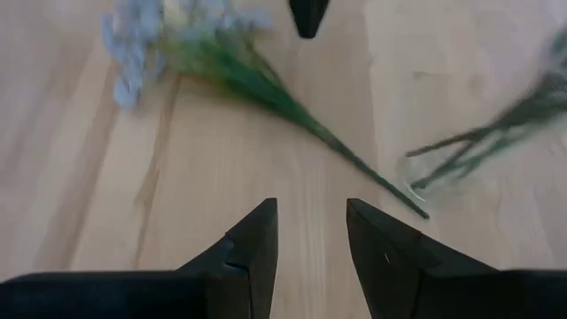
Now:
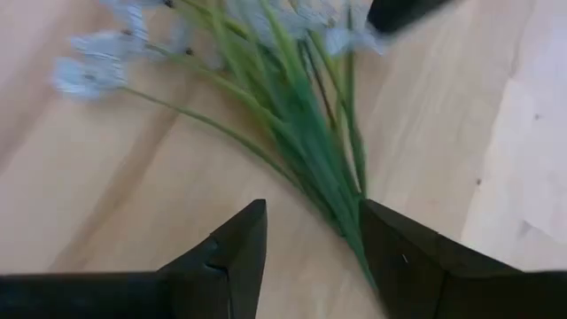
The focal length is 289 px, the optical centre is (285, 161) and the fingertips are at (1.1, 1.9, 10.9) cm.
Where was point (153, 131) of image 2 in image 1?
[162, 129]
